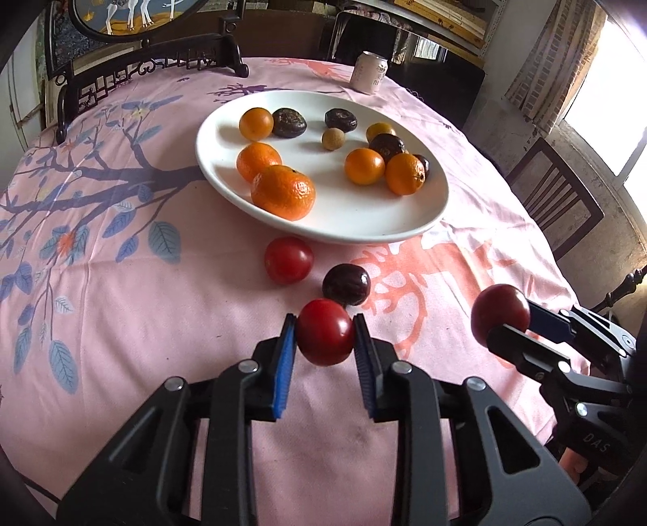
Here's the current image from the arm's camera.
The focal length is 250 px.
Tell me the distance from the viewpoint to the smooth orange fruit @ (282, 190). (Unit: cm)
The depth is 15.3 centimeters.
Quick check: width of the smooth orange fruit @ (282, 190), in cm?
Around 4.4 centimeters, I'd say.
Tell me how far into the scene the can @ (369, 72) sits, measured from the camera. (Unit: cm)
That's 39.2 centimeters.
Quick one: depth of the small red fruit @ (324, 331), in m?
It's roughly 0.108 meters from the lens.
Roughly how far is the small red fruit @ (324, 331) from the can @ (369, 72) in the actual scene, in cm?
Straight line: 50.1 centimeters.
